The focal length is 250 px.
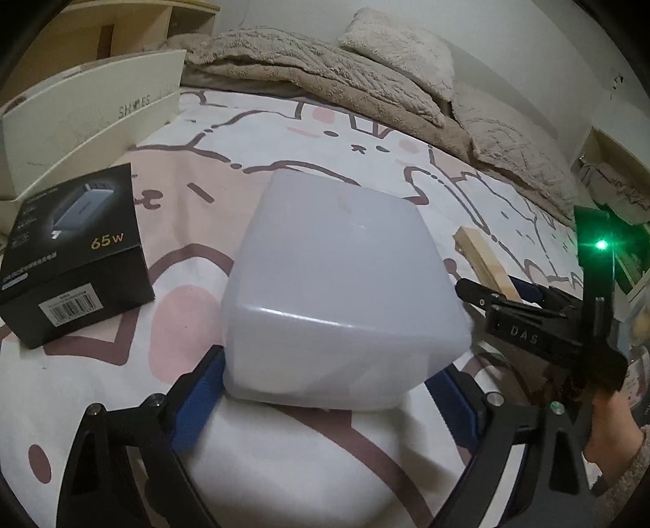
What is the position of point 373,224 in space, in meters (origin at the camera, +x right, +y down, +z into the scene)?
(0.021, -0.022, 0.099)

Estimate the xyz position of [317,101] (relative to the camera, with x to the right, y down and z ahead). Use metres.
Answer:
(-0.011, -0.406, 0.466)

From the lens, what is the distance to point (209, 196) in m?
0.184

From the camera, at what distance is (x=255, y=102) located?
0.363m

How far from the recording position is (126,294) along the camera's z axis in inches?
3.94

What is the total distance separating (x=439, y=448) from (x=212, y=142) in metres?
0.347

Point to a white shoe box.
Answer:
(89, 118)

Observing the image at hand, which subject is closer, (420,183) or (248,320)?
(248,320)

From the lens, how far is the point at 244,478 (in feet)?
0.245

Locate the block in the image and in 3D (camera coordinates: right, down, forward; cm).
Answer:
(484,264), at (14.8, -1.4, 19.4)

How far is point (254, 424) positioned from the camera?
93 mm

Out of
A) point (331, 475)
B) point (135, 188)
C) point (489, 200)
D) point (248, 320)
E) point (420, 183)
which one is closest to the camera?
point (248, 320)

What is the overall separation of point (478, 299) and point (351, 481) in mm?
157

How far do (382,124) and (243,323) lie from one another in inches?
23.82

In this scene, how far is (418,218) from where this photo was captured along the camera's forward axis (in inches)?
4.44

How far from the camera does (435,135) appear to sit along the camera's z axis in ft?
1.677

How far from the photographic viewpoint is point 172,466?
4.1 centimetres

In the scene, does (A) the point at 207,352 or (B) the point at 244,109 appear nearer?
(A) the point at 207,352

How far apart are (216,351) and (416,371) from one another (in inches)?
3.26

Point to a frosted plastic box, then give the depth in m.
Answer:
(345, 293), 0.072 m
